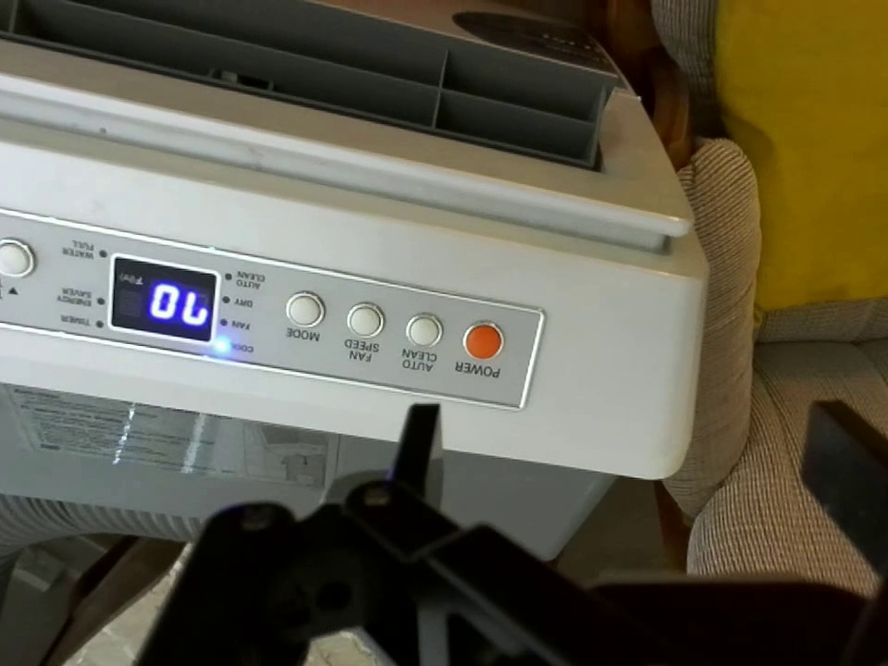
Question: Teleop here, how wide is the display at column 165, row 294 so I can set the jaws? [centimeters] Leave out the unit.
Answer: 4.1

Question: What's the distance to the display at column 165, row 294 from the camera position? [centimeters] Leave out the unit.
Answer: 28.4

